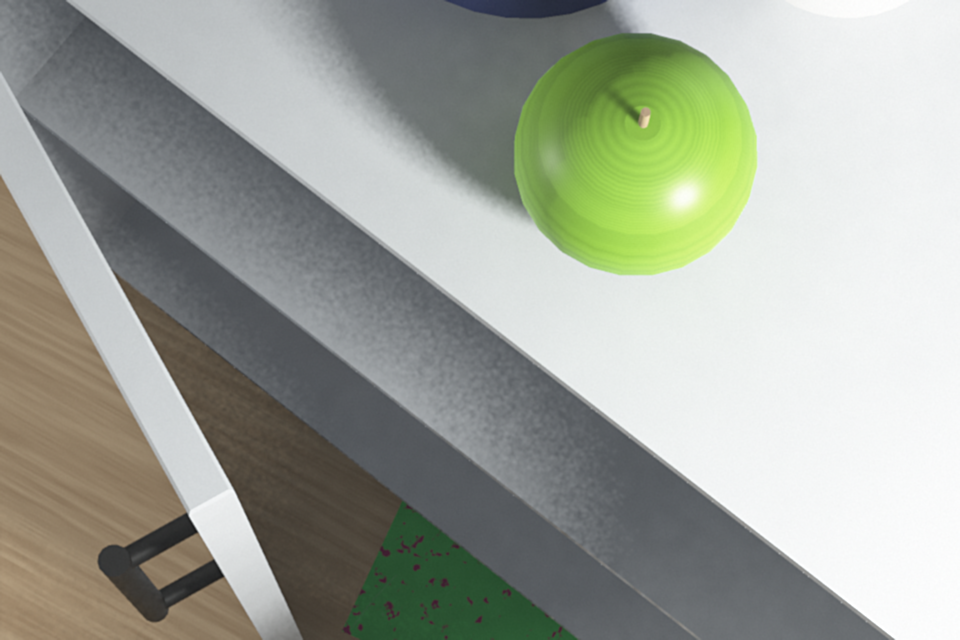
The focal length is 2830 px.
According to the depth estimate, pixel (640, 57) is 2.5 feet from the camera.
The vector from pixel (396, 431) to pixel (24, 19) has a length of 1.1 feet.
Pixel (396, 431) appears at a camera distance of 4.2 feet.
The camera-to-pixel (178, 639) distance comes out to 4.1 feet.
